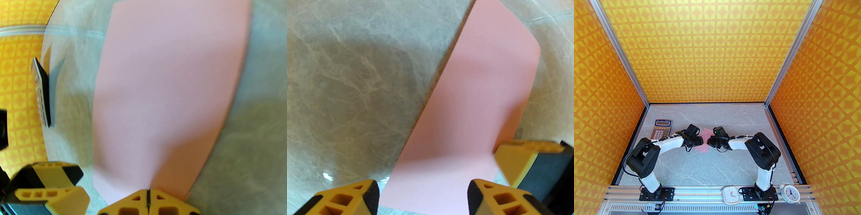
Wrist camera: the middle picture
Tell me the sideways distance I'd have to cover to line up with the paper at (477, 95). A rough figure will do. Measured sideways from the fingers, the position of the paper at (477, 95) is 5 cm right.
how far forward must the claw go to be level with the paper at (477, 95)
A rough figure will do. The remaining forward travel before the fingers are even with the paper at (477, 95) is 5 cm.
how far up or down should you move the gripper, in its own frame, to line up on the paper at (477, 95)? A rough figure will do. In the gripper's frame, the paper at (477, 95) sits relative to its pointing line, up or down, at 3 cm up.
